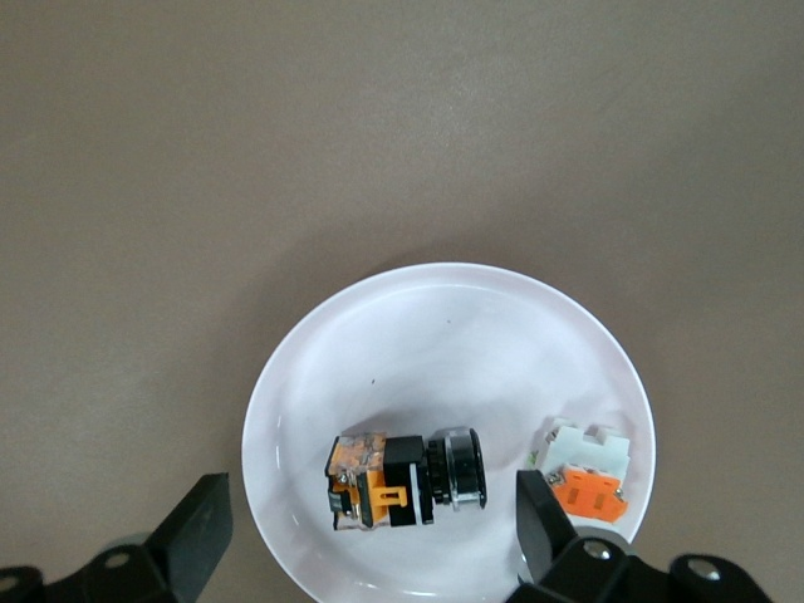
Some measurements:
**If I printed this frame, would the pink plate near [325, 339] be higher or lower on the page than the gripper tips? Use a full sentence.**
In the frame, the pink plate near [325, 339] appears higher than the gripper tips.

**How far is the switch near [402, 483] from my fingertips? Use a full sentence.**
The distance from the fingertips to the switch near [402, 483] is 4.2 cm.

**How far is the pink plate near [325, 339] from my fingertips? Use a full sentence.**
The distance from the fingertips to the pink plate near [325, 339] is 7.6 cm.

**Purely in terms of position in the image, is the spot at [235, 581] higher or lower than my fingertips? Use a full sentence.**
The spot at [235, 581] is lower in the image.

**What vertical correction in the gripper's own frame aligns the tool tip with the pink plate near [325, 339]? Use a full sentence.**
For the arm to point straight at the pink plate near [325, 339], its up/down shift in gripper coordinates is 3.6 cm up.

